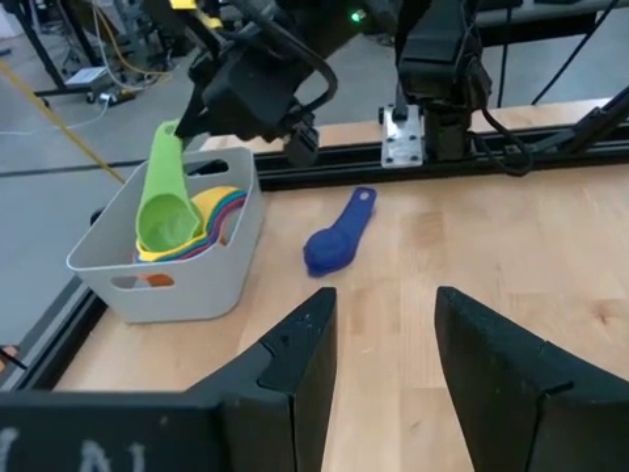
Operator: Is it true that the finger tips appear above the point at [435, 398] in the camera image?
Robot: Yes.
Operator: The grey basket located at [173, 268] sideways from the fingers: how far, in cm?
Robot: Roughly 15.3 cm to the left for the grey basket located at [173, 268].
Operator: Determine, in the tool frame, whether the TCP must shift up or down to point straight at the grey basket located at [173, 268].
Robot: In the tool frame, pointing straight at the grey basket located at [173, 268] requires the gripper to move down.
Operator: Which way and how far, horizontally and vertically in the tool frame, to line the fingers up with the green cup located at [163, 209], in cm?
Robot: The alignment correction needed for the green cup located at [163, 209] in the tool frame is 18.2 cm to the left and 5.2 cm down.
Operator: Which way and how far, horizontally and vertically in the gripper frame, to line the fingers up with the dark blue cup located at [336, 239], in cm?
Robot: The alignment correction needed for the dark blue cup located at [336, 239] in the gripper's own frame is 2.2 cm to the left and 9.0 cm down.
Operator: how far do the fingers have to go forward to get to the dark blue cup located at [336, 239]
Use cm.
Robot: Looks like 30.7 cm.
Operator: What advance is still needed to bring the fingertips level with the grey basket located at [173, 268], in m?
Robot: The grey basket located at [173, 268]: 0.222 m.
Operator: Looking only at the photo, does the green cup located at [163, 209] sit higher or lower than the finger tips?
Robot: The green cup located at [163, 209] is higher in the photo.
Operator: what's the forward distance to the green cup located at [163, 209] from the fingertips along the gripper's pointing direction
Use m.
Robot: 0.282 m or so.
